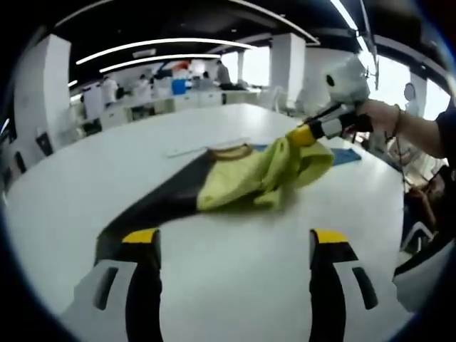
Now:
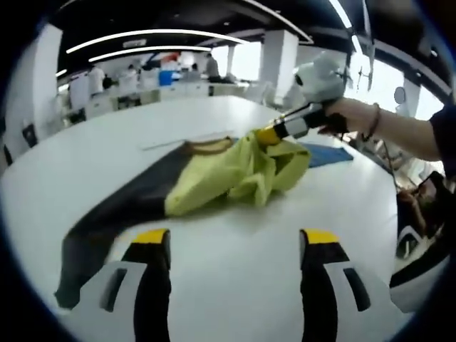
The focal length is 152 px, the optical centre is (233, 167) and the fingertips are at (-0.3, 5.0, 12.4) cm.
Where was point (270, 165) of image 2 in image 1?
[294, 167]
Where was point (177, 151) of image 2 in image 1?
[201, 158]
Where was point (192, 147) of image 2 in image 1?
[215, 153]
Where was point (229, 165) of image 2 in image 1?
[257, 167]
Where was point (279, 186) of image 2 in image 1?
[297, 186]
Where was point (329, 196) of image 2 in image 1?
[340, 194]
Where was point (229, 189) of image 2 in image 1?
[252, 189]
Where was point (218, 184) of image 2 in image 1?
[242, 184]
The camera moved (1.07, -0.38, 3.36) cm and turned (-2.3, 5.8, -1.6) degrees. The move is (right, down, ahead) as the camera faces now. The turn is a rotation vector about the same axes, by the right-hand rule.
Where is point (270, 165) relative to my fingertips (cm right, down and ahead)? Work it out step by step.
In image 1: (294, 167)
Lens distortion: small
Corrected for the turn = (294, 167) rotated by (2.3, -5.8, 1.6) degrees = (277, 162)
Shift in x = 277 − 270 = 7 px, too small to triangulate
Depth ≈ 22.4 cm
Right of the camera = (x − centre x) × depth / focal length = (270 − 233) × 22.4 / 152 = 5.5 cm
Down from the camera = (y − centre y) × depth / focal length = (165 − 167) × 22.4 / 152 = -0.3 cm
Offset = (right, down, depth) − fingertips = (5.5, -0.3, 22.4) − (-0.3, 5.0, 12.4) = (5.8, -5.3, 10.0) cm
Would the fingertips close on that exact spot? no
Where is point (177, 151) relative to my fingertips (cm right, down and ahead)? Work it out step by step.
In image 1: (201, 158)
Lens distortion: small
Corrected for the turn = (201, 158) rotated by (2.3, -5.8, 1.6) degrees = (185, 150)
Shift in x = 185 − 177 = 8 px, too small to triangulate
Depth ≈ 32.0 cm
Right of the camera ≈ -12.6 cm
Down from the camera ≈ -3.6 cm
Offset = (right, down, depth) − fingertips = (-12.6, -3.6, 32.0) − (-0.3, 5.0, 12.4) = (-12.3, -8.6, 19.6) cm
Would the fingertips close on that exact spot? no
